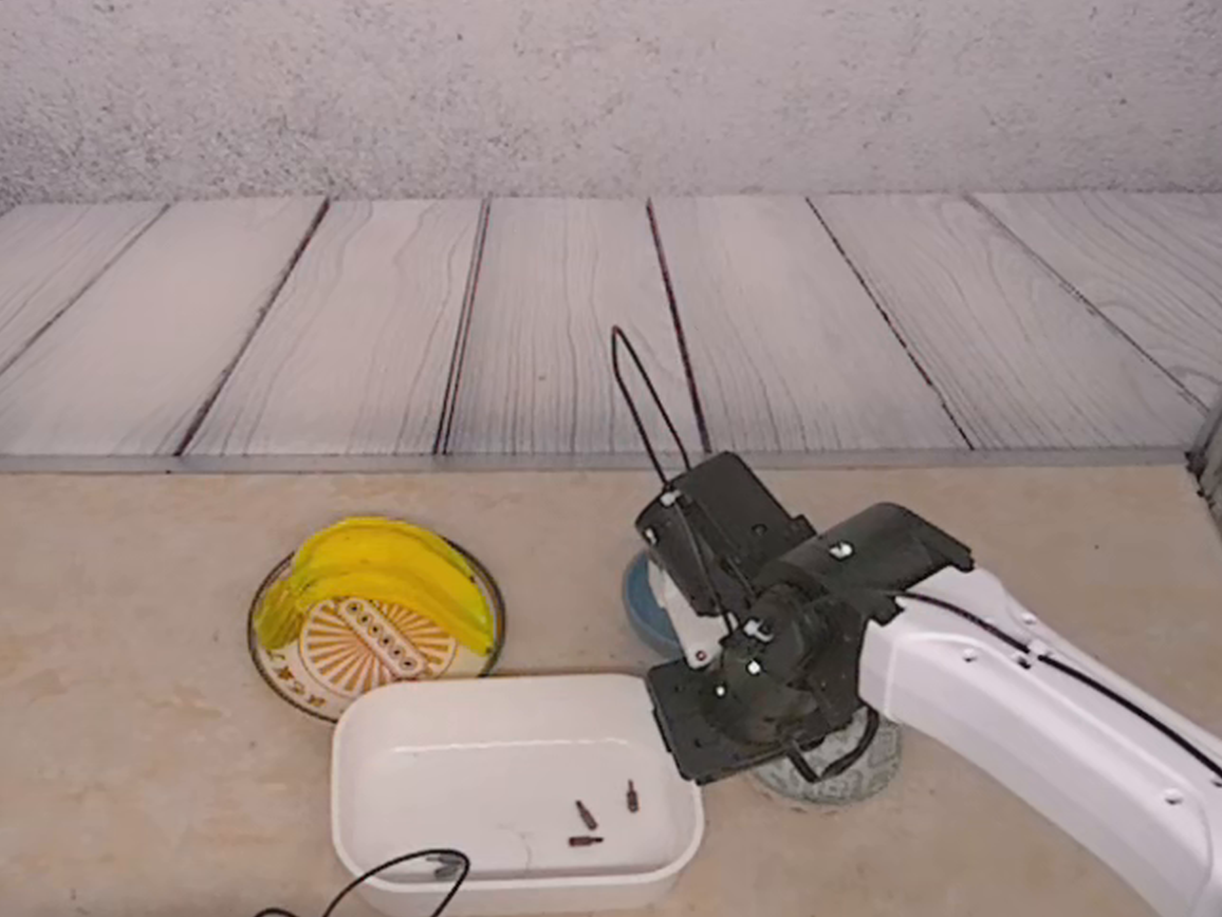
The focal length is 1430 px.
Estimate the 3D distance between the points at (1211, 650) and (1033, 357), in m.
0.27
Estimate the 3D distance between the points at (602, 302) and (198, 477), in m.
0.38
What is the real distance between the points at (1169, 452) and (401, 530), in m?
0.69
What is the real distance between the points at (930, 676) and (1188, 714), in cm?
60.1
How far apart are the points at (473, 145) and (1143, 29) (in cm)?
46.5
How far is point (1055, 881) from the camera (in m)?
0.98
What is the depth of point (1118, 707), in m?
0.55
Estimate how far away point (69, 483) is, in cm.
123.6
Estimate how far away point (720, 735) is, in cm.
77.9
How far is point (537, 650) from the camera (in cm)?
110.5
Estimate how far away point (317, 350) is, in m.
1.19
